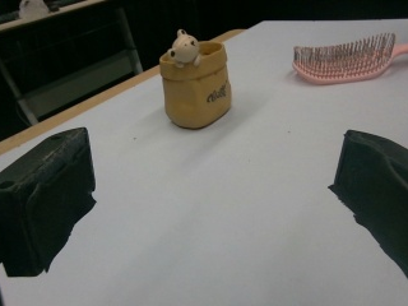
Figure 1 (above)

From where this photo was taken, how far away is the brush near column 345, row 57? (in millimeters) 373
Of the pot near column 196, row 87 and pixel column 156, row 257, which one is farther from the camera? pot near column 196, row 87
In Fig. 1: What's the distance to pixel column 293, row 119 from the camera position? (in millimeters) 311
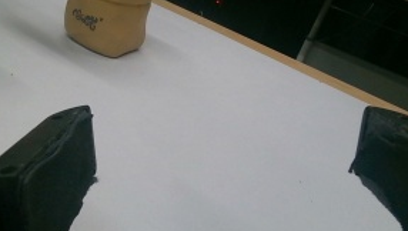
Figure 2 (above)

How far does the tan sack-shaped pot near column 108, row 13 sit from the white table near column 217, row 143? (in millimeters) 160
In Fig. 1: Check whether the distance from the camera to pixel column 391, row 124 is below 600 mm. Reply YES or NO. YES
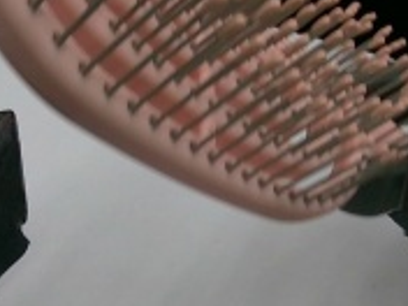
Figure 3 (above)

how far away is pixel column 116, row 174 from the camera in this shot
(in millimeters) 292
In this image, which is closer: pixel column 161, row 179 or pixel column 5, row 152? pixel column 5, row 152
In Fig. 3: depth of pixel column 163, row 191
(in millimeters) 285
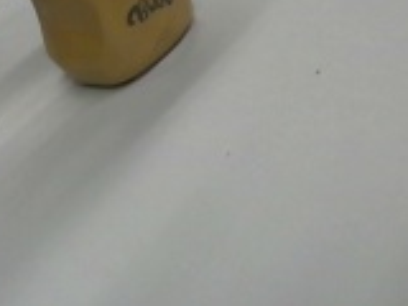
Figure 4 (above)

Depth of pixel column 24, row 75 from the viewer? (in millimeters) 327
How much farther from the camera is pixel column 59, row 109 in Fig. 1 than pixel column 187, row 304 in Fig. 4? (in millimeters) 1494
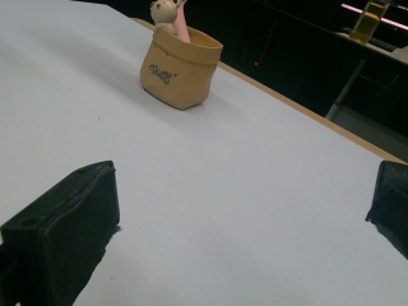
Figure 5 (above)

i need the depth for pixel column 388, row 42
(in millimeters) 1348
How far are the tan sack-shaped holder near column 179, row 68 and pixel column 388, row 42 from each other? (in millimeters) 1504
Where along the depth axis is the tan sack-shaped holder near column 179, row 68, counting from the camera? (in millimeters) 299
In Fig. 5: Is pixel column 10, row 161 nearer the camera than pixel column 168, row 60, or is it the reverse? pixel column 10, row 161
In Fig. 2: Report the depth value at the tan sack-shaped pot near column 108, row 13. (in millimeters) 286
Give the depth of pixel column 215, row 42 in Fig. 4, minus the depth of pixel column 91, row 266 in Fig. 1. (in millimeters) 99
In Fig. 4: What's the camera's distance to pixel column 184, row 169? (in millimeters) 232
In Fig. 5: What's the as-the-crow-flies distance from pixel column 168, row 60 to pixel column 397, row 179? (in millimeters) 264
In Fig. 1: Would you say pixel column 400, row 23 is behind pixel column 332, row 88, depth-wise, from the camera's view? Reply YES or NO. YES
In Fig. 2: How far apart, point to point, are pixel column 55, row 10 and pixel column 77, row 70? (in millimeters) 148
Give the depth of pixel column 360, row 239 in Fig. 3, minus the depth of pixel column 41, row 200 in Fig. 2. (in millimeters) 209
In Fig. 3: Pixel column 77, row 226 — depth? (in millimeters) 255
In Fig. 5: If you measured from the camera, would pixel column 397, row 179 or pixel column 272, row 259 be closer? pixel column 397, row 179
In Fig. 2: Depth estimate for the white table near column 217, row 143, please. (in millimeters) 249
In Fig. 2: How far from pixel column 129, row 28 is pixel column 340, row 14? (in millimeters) 1551
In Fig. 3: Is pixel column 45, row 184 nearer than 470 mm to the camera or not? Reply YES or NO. YES
